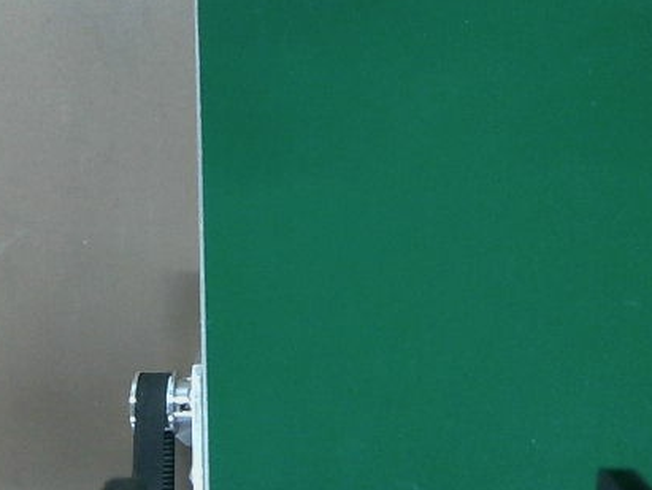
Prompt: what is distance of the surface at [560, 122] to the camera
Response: ~8.2 in

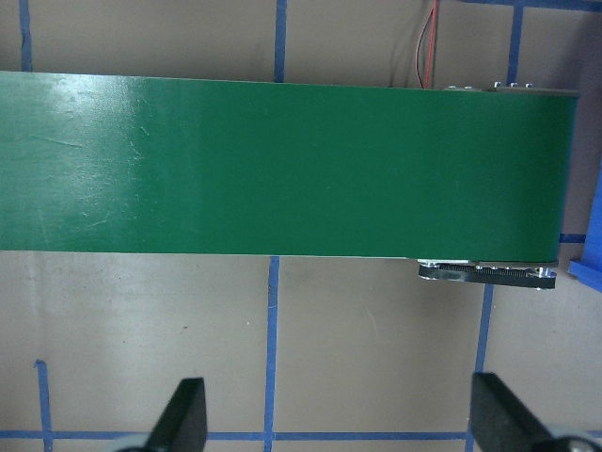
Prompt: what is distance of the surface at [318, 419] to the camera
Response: ~19.7 in

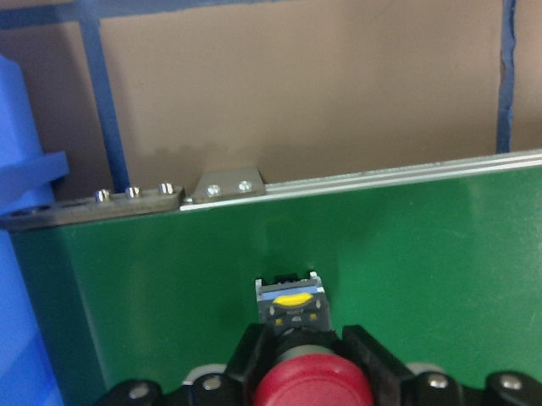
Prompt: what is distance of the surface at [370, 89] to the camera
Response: ~9.5 in

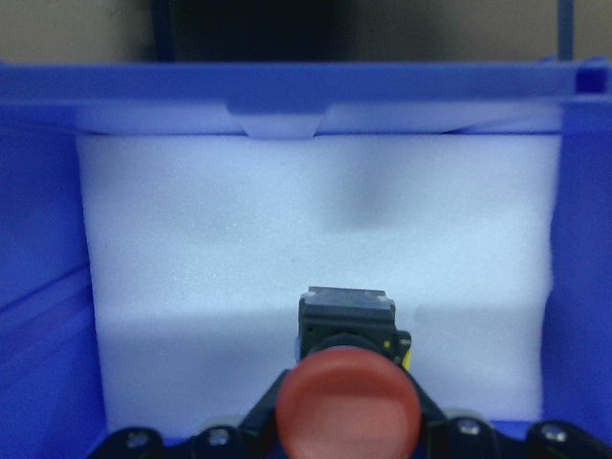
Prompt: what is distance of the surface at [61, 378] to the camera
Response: ~8.7 in

